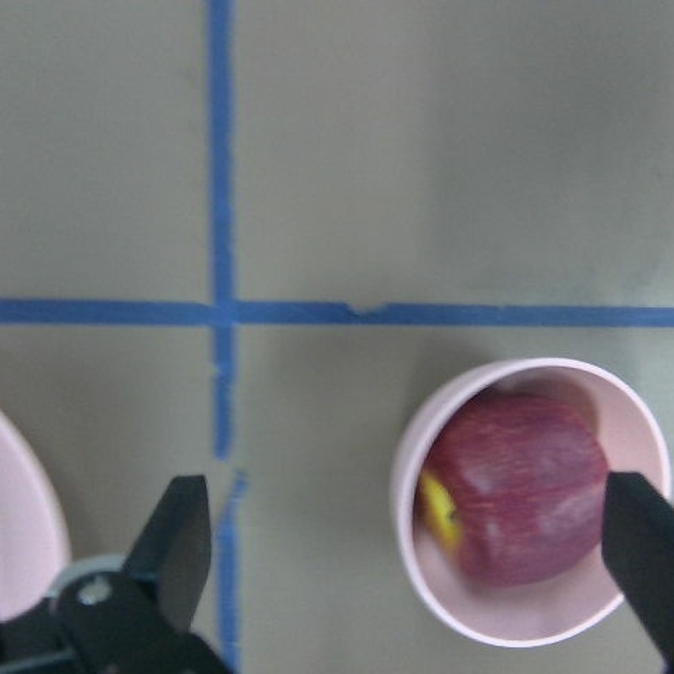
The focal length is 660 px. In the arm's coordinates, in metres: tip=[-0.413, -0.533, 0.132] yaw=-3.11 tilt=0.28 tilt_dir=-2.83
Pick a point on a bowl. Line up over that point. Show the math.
Bowl: at (537, 614)
Going straight down, the gripper lands at: (308, 386)
Offset right in the image ~ 0.088 m
Offset up in the image ~ -0.097 m
Image right, in the arm's axes = (cos(yaw), sin(yaw)) = (cos(-3.11), sin(-3.11)) = (-1.000, -0.032)
Image up, in the arm's axes = (-sin(yaw), cos(yaw)) = (0.032, -1.000)
Move = offset right * image right + offset up * image up = 0.088 * (-1.000, -0.032) + (-0.097) * (0.032, -1.000) = (-0.091, 0.094) m
Target = tip + move = (-0.413, -0.533) + (-0.091, 0.094) = (-0.504, -0.439) m
Length of the move = sqrt((-0.091)**2 + 0.094**2) = 0.131 m
Lined up before the move (within 0.02 m)? 0.131 >= 0.02, so no
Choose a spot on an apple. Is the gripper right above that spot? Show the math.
Apple: at (516, 466)
Going straight down, the gripper lands at: (308, 386)
Offset right in the image ~ 0.069 m
Offset up in the image ~ -0.025 m
Image right, in the arm's axes = (cos(yaw), sin(yaw)) = (cos(-3.11), sin(-3.11)) = (-1.000, -0.032)
Image up, in the arm's axes = (-sin(yaw), cos(yaw)) = (0.032, -1.000)
Move = offset right * image right + offset up * image up = 0.069 * (-1.000, -0.032) + (-0.025) * (0.032, -1.000) = (-0.070, 0.023) m
Target = tip + move = (-0.413, -0.533) + (-0.070, 0.023) = (-0.483, -0.510) m
Length of the move = sqrt((-0.070)**2 + 0.023**2) = 0.074 m
Lined up (within 0.02 m)? 0.074 >= 0.02, so no
